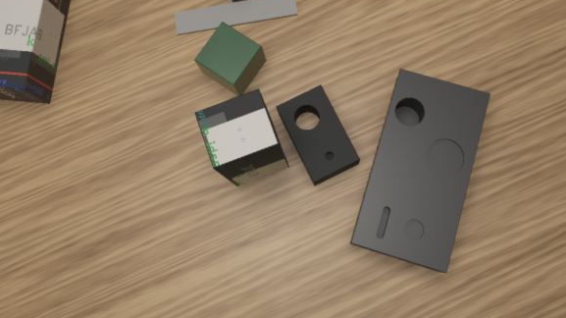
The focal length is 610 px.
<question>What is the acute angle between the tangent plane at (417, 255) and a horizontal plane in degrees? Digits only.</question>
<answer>0</answer>
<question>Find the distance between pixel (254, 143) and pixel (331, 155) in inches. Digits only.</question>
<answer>4.6</answer>
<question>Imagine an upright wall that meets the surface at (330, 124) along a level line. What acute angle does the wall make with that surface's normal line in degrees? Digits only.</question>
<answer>0</answer>
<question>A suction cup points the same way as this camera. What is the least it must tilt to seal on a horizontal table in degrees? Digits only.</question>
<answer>10</answer>
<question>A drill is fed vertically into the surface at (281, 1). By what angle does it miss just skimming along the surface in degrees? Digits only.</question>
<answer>90</answer>
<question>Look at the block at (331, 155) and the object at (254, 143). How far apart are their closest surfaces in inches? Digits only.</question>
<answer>0.3</answer>
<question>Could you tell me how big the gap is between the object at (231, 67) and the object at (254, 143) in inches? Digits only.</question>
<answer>1.3</answer>
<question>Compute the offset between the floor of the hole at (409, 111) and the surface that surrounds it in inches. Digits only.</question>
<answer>1.4</answer>
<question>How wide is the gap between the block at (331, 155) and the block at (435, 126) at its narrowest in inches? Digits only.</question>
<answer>0.5</answer>
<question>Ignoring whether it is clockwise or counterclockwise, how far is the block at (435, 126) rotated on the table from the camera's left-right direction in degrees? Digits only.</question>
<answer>72</answer>
